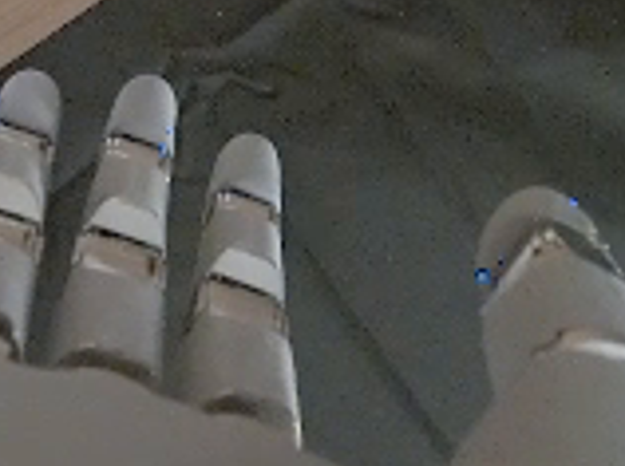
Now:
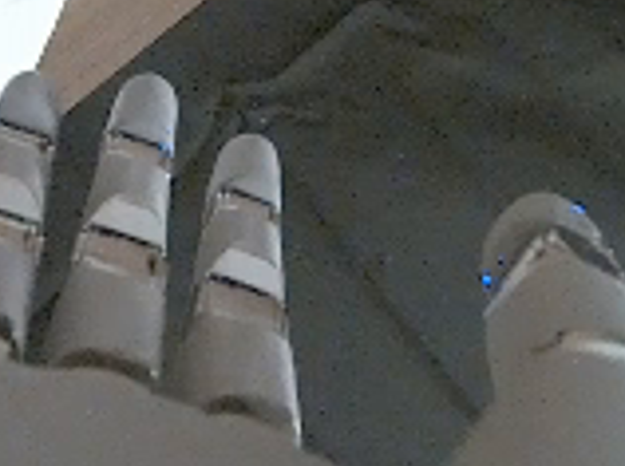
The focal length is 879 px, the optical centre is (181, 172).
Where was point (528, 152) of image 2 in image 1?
[479, 140]
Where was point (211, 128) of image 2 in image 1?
hidden
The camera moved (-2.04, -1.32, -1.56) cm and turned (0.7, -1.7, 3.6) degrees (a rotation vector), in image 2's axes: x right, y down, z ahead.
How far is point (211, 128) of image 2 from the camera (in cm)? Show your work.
Same point in image 1: hidden, so can't triangulate
Estimated depth ≈ 57.3 cm
